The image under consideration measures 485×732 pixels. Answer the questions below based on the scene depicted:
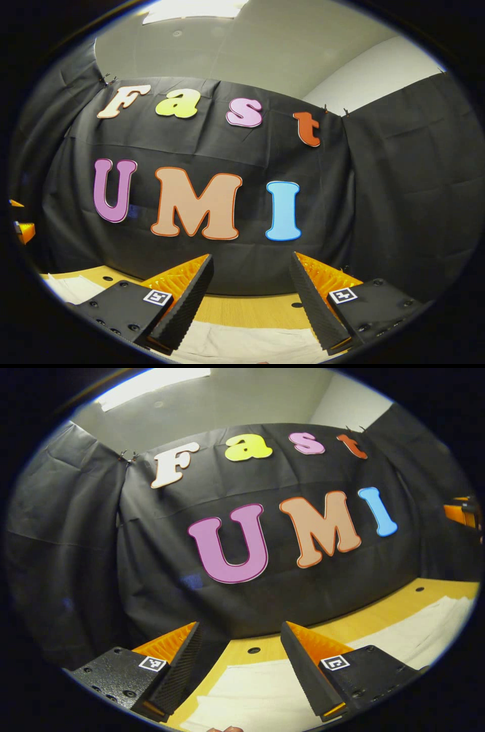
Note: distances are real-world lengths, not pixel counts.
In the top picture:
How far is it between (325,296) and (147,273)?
83.4 centimetres

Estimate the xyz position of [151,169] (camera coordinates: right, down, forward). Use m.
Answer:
(-0.402, -0.064, 0.635)

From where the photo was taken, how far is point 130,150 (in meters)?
0.626

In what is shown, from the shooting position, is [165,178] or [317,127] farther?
[317,127]

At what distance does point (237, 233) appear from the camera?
641 mm

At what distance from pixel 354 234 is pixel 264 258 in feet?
1.868

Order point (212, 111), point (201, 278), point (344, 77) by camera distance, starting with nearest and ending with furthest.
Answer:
point (201, 278) < point (212, 111) < point (344, 77)

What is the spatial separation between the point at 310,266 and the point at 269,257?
0.600 meters

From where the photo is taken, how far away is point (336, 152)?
862 millimetres

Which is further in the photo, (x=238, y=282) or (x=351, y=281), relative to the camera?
(x=238, y=282)

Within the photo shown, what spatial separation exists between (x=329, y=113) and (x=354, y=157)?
421 mm

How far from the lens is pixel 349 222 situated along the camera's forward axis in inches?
29.52

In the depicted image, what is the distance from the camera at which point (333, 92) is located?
133.2 centimetres

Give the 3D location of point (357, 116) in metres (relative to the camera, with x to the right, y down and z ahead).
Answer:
(0.795, -0.538, 0.846)

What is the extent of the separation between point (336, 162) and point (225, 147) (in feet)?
2.056

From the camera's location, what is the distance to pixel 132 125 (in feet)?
2.123

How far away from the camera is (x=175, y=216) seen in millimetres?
617

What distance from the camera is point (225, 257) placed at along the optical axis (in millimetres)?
614

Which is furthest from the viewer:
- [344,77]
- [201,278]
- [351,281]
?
[344,77]

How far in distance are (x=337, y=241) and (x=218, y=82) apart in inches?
48.15

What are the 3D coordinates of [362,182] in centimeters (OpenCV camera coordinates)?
(70.8, -0.3, 77.3)

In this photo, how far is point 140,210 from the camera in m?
0.596

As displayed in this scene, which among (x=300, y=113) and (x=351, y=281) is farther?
(x=300, y=113)
